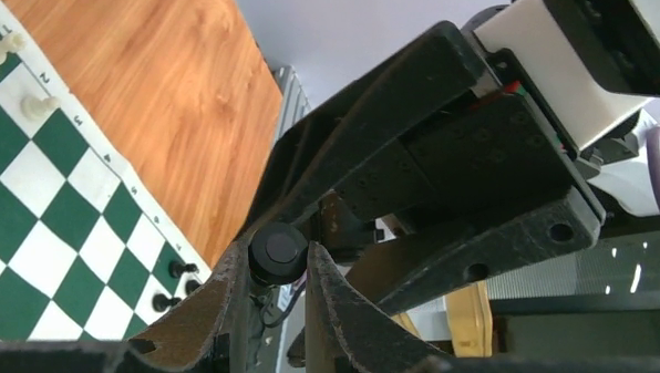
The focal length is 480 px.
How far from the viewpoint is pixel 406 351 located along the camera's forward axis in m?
0.072

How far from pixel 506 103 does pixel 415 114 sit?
0.032 m

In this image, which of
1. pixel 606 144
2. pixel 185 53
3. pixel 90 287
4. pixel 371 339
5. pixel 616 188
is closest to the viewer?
pixel 371 339

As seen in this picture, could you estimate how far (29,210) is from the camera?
0.941 feet

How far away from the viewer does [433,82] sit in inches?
6.36

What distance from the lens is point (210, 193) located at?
503mm

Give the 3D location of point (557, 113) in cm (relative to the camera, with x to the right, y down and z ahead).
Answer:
(8.2, -2.6, 18.2)

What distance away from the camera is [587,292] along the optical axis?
3.699m

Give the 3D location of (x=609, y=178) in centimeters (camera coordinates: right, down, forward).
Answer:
(21.0, -0.6, 38.2)

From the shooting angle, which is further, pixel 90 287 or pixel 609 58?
pixel 90 287

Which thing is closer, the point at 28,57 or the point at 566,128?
the point at 566,128

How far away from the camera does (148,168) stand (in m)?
0.410

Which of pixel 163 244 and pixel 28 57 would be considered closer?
pixel 28 57

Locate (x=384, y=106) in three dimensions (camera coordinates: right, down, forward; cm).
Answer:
(1.8, -2.8, 16.9)

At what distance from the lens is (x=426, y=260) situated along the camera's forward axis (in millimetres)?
189

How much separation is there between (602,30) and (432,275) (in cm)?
9.9

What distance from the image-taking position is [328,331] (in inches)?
3.19

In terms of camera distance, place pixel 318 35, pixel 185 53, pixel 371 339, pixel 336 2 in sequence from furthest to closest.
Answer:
pixel 318 35
pixel 336 2
pixel 185 53
pixel 371 339

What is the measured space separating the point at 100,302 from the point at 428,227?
24.8 centimetres

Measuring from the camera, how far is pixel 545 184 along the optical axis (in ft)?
0.599

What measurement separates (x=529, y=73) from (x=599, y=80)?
0.022 meters

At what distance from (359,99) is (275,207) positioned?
5.3cm

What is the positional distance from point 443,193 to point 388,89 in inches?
2.30
